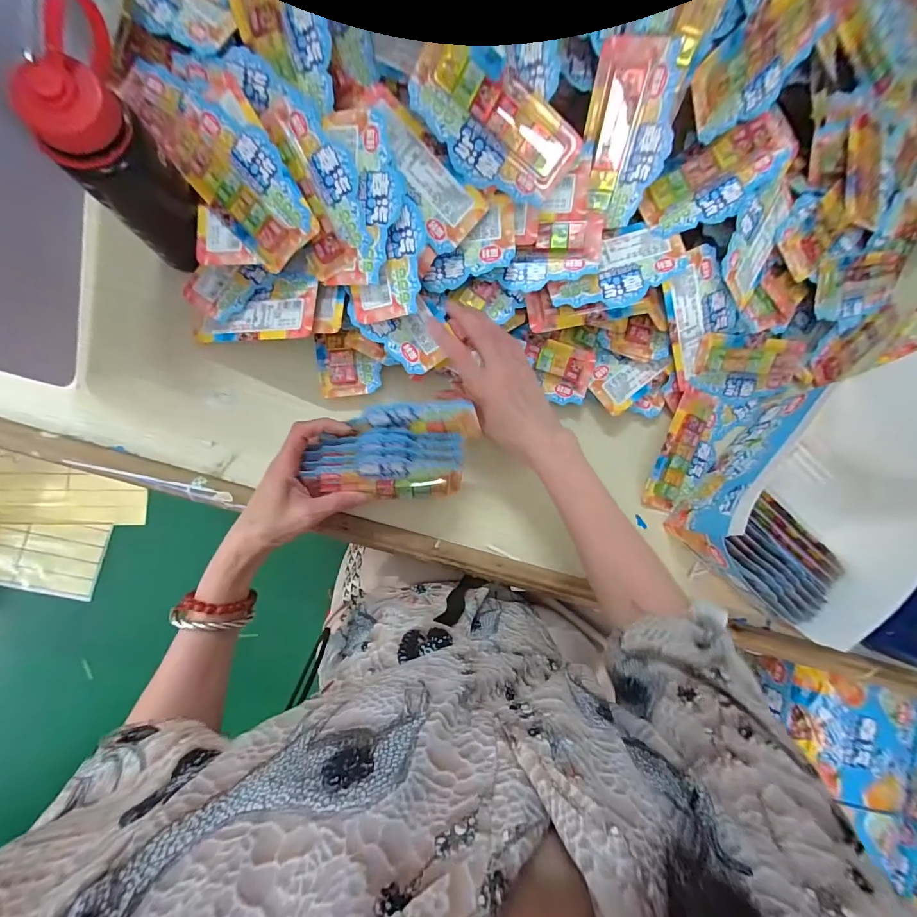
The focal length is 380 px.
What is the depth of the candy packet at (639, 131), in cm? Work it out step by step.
Endpoints: (650, 35), (610, 229)
True span ≈ 18.0 cm
Span in the image = √((650 - 610)² + (229 - 35)²) = 198 px
Distance from the camera = focal length × true span / span in the image = 380 × 18.0 / 198 = 34.5 cm
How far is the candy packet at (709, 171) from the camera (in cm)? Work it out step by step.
Endpoints: (646, 225), (794, 135)
True span ≈ 17.6 cm
Span in the image = √((794 - 646)² + (225 - 135)²) = 173 px
Distance from the camera = focal length × true span / span in the image = 380 × 17.6 / 173 = 38.7 cm
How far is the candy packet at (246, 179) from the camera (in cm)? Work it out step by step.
Endpoints: (181, 96), (311, 239)
True span ≈ 17.1 cm
Span in the image = √((311 - 181)² + (239 - 96)²) = 193 px
Distance from the camera = focal length × true span / span in the image = 380 × 17.1 / 193 = 33.7 cm
